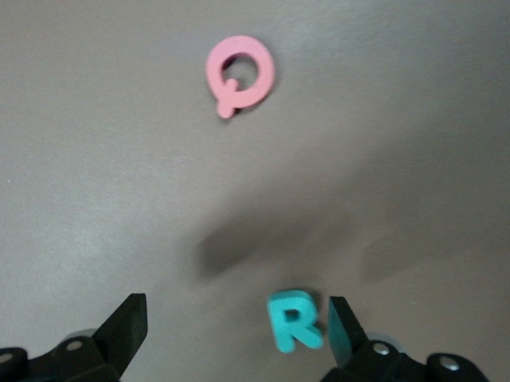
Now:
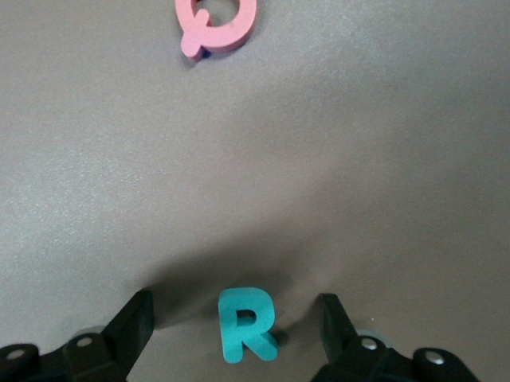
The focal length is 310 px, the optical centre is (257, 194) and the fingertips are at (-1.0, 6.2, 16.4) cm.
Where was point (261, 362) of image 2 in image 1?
[310, 349]
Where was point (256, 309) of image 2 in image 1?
[300, 308]
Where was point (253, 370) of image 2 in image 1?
[304, 356]
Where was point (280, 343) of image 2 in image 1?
[324, 333]
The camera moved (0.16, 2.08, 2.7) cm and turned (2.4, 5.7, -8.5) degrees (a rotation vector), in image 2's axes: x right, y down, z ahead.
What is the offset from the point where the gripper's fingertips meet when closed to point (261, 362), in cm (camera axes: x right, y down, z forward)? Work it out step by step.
Same point in image 1: (310, 349)
Lens distortion: small, but the parallax is too slight for a reliable depth
Estimated depth: about 14.9 cm
Right of the camera = (x - centre x) * depth / focal length = (261 - 257) * 14.9 / 310 = 0.2 cm
Down from the camera = (y - centre y) * depth / focal length = (362 - 194) * 14.9 / 310 = 8.1 cm
Offset = (right, down, depth) - fingertips = (0.2, 8.1, 14.9) - (-1.0, 6.2, 16.4) = (1.2, 1.9, -1.5) cm
If I closed now, would that point be between the fingertips? no
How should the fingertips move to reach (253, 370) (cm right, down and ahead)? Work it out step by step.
Same point in image 1: (304, 356)
Lens distortion: small
With the camera's turn undone = (304, 356) rotated by (-2.4, -5.7, 8.5) degrees = (248, 375)
Disparity in x = 248 - 253 = -5 px, too small to triangulate
Estimated depth: about 14.9 cm
Right of the camera = (x - centre x) * depth / focal length = (253 - 257) * 14.9 / 310 = -0.2 cm
Down from the camera = (y - centre y) * depth / focal length = (370 - 194) * 14.9 / 310 = 8.5 cm
Offset = (right, down, depth) - fingertips = (-0.2, 8.5, 14.9) - (-1.0, 6.2, 16.4) = (0.8, 2.3, -1.5) cm
If I closed now, would that point be between the fingertips? no
